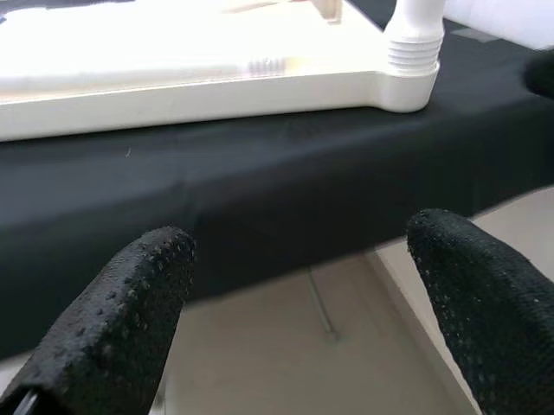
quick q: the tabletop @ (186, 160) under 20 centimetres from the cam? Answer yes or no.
No

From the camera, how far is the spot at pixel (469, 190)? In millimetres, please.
304 millimetres

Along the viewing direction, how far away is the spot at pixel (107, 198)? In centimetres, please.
23.5 centimetres

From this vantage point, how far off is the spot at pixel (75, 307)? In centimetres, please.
6.2 centimetres

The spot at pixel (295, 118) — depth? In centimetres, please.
29.7 centimetres

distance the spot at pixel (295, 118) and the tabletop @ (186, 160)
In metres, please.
0.098 metres

